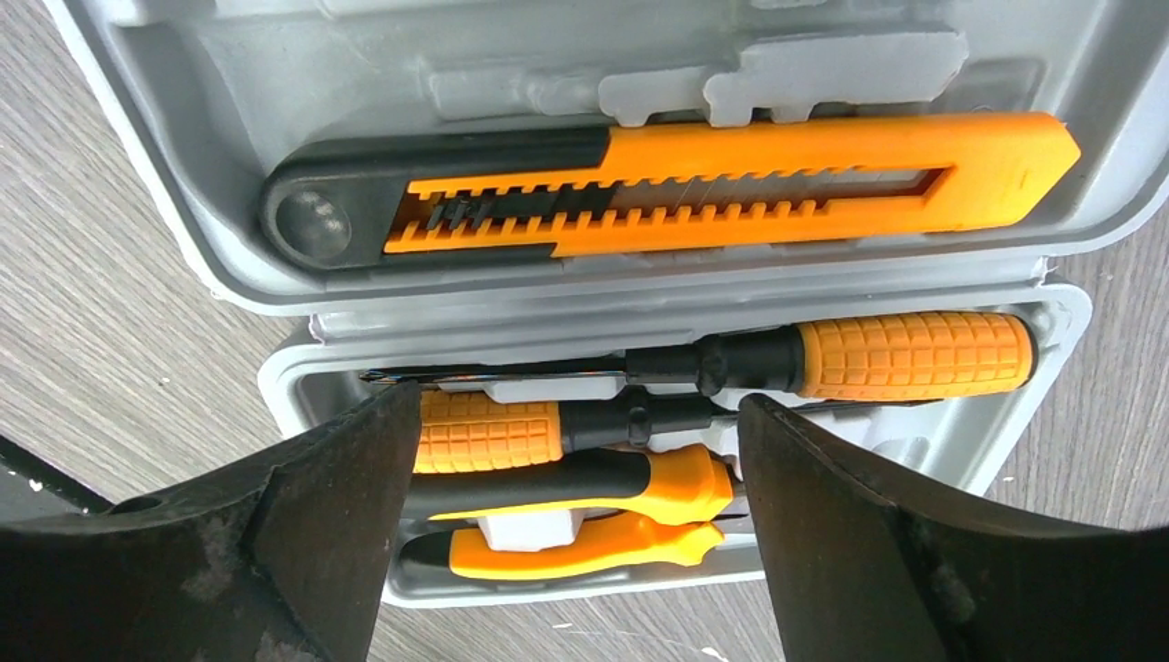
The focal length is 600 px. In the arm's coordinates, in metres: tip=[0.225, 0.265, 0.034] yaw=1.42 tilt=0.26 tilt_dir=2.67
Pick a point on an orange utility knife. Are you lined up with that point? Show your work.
Orange utility knife: at (667, 186)
Where the gripper would land: (574, 390)
Offset right in the image ≈ 0.019 m
Offset up in the image ≈ 0.054 m
Image right, in the arm's axes = (cos(yaw), sin(yaw)) = (cos(1.42), sin(1.42)) = (0.150, 0.989)
Image up, in the arm's axes = (-sin(yaw), cos(yaw)) = (-0.989, 0.150)
Move = offset right × image right + offset up × image up = 0.019 × (0.150, 0.989) + 0.054 × (-0.989, 0.150) = (-0.051, 0.027) m
Target = tip + move = (0.225, 0.265) + (-0.051, 0.027) = (0.174, 0.292) m
Distance to move = √((-0.051)² + 0.027²) = 0.058 m
Lined up (within 0.02 m)? 0.058 ≥ 0.02, so no
